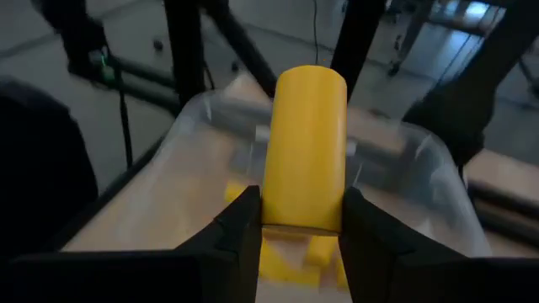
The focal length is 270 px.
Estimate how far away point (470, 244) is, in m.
0.195
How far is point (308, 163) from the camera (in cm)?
9.4
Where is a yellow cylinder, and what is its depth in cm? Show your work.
Location: (304, 173)
Endpoints: (269, 144), (344, 150)
Size in the image = √((344 - 269)² + (150 - 144)²) = 75 px
True size ≈ 2.8 cm
Distance from the camera = focal length × true size / size in the image = 270 × 2.8 / 75 = 10.1 cm
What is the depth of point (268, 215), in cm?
9.4
